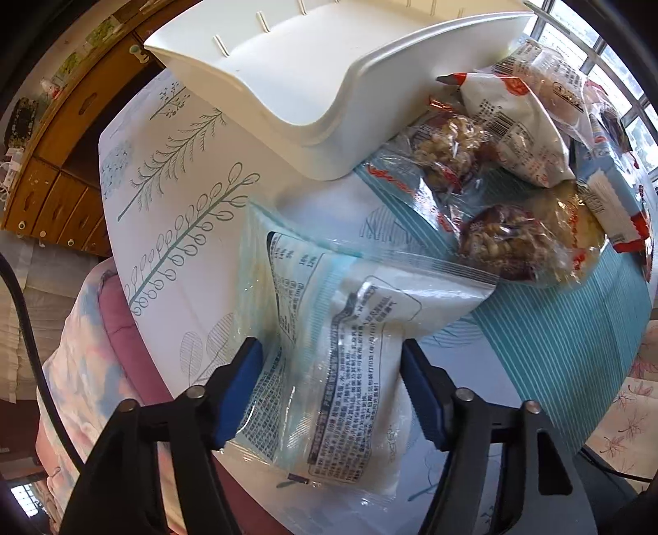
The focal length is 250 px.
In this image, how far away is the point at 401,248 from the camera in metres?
0.141

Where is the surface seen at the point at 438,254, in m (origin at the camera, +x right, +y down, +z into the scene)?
(0.065, -0.015, 0.138)

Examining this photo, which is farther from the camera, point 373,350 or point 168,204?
point 168,204

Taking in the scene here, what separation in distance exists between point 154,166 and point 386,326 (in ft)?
0.780

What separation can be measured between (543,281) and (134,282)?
28.6cm

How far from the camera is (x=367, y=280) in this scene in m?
0.094

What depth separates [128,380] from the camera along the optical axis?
0.299 metres

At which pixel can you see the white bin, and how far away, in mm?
[312,81], 165 mm

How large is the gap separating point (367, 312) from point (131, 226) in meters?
0.215

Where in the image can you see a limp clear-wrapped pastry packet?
[341, 361]

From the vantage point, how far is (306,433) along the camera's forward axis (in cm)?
9.3

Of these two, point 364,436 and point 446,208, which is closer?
point 364,436

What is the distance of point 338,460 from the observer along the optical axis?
0.090 m

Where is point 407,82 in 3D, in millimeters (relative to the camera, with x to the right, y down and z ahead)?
(40, -99, 94)

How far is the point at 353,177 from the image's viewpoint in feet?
0.492

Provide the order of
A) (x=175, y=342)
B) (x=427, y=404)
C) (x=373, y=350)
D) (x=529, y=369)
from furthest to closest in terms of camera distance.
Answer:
(x=175, y=342) → (x=529, y=369) → (x=373, y=350) → (x=427, y=404)

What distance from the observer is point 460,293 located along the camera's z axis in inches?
3.74

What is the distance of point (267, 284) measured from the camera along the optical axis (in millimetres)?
122

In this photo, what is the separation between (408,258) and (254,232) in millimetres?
91
